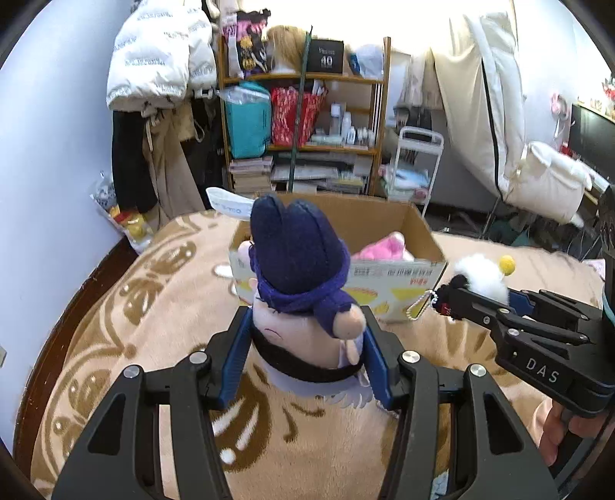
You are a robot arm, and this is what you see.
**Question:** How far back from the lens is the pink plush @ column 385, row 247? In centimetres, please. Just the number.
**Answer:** 27.9

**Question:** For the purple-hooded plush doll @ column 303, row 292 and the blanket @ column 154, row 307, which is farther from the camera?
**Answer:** blanket

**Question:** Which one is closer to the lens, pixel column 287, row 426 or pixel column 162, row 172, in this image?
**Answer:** pixel column 287, row 426

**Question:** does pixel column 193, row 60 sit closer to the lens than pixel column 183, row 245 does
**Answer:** no

